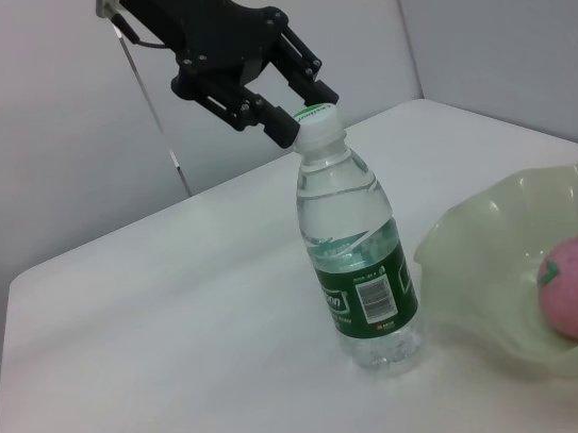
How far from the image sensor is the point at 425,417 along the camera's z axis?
398 millimetres

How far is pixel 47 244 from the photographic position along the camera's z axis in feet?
2.73

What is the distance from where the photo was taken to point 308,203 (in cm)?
40.9

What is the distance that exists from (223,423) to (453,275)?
194 millimetres

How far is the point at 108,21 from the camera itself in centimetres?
76.3

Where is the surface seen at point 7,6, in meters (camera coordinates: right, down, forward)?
(-0.310, -0.232, 0.722)

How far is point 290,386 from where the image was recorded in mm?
462

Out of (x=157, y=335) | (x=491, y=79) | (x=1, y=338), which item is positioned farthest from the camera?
(x=1, y=338)

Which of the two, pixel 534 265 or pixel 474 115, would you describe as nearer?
pixel 534 265

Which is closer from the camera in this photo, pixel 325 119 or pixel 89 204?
pixel 325 119

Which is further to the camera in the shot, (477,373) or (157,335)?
(157,335)

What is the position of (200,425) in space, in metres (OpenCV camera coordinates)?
(-0.062, 0.147, 0.455)

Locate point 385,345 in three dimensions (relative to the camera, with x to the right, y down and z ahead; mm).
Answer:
(66, 88, 441)

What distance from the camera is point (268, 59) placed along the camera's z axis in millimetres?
421

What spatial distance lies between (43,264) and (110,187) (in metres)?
0.13

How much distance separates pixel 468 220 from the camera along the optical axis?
48.8 cm

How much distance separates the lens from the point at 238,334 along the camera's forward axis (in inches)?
21.22

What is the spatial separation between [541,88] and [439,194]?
15.4 cm

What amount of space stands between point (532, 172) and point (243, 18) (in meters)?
0.26

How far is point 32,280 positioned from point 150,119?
24.4 cm

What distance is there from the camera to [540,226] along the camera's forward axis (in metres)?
0.49

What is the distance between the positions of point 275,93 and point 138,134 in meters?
0.19

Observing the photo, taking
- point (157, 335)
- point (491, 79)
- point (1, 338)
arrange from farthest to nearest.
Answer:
point (1, 338)
point (491, 79)
point (157, 335)
